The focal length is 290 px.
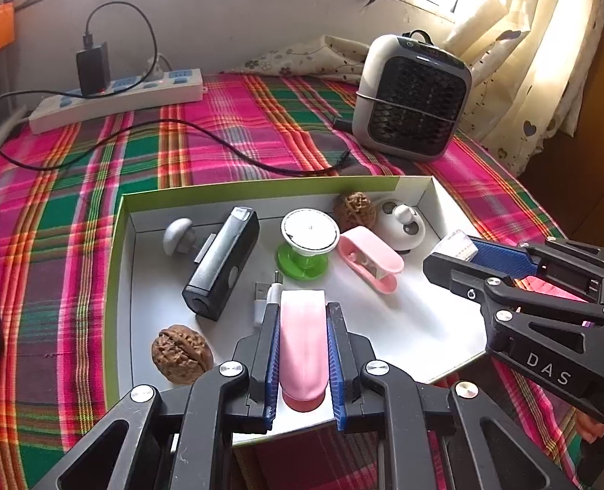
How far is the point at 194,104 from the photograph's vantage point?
32.3 centimetres

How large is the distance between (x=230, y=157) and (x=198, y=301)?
15.8 centimetres

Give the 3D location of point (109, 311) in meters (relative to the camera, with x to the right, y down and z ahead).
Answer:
(-0.089, 0.031, 0.113)

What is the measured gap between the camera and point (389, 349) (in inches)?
6.26

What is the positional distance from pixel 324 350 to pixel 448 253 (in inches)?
3.76

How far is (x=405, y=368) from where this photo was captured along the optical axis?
152 mm

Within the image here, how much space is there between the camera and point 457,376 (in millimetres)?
153

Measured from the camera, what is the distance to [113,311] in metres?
0.117

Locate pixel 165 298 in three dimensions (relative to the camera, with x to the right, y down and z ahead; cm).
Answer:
(-7.9, 3.2, 15.5)

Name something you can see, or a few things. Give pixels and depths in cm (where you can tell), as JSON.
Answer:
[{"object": "power strip", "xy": [120, 98], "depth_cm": 27.8}, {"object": "grey mushroom", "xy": [178, 236], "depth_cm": 15.8}, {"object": "USB cable", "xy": [266, 294]}, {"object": "curtain", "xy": [534, 34]}, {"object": "jar", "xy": [457, 244], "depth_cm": 15.0}, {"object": "white knob toy", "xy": [399, 225], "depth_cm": 20.4}]

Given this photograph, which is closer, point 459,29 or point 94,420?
point 94,420

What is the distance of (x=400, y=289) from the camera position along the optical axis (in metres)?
0.189

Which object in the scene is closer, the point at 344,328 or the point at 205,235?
the point at 344,328

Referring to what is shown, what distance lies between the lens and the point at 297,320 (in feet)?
0.346

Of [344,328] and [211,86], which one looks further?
[211,86]

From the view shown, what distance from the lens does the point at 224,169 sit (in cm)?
23.4

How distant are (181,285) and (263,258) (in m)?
0.055

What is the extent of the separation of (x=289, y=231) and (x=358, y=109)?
18.8cm
